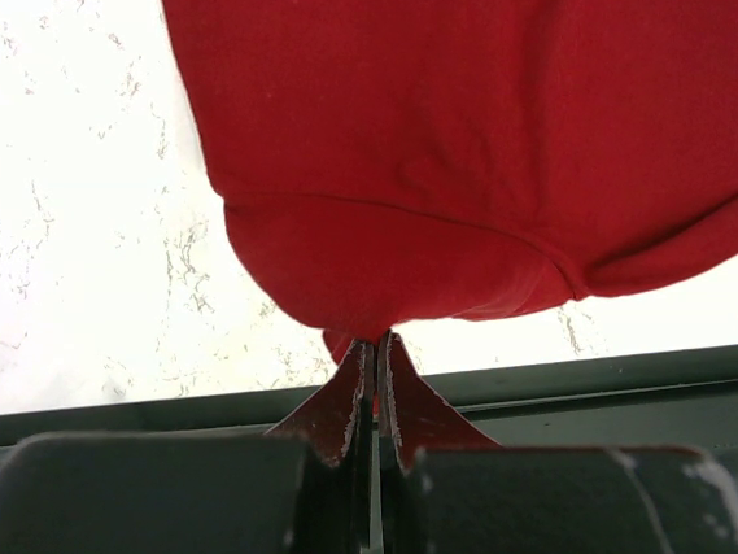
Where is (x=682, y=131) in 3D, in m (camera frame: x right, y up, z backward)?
(0.192, 0.089, -0.304)

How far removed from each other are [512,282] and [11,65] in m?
0.289

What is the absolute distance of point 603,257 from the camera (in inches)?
12.05

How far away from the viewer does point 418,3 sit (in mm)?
272

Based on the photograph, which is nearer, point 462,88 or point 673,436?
point 462,88

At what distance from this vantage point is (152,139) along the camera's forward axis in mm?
275

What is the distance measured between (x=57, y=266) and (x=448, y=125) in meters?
0.229

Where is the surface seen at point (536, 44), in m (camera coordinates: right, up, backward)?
(0.094, 0.130, -0.283)

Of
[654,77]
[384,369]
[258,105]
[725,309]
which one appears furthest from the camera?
[725,309]

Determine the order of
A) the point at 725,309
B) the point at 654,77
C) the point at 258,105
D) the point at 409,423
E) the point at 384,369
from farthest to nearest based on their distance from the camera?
the point at 725,309 > the point at 654,77 > the point at 258,105 > the point at 384,369 > the point at 409,423

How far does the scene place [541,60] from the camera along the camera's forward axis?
11.15 inches

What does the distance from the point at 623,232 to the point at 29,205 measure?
338 millimetres

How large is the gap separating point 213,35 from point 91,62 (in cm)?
6.5

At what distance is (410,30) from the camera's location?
27.4 cm

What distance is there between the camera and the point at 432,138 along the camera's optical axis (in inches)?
11.26

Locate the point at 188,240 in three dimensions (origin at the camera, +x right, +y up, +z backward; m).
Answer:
(-0.100, 0.020, -0.286)

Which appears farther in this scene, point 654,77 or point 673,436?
point 673,436

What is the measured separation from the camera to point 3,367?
0.286m

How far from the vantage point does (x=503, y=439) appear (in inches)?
12.85

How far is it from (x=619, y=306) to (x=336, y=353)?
18.4cm

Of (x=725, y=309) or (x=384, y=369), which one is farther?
(x=725, y=309)

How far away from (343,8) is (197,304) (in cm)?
18.0

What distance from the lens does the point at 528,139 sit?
0.951 ft
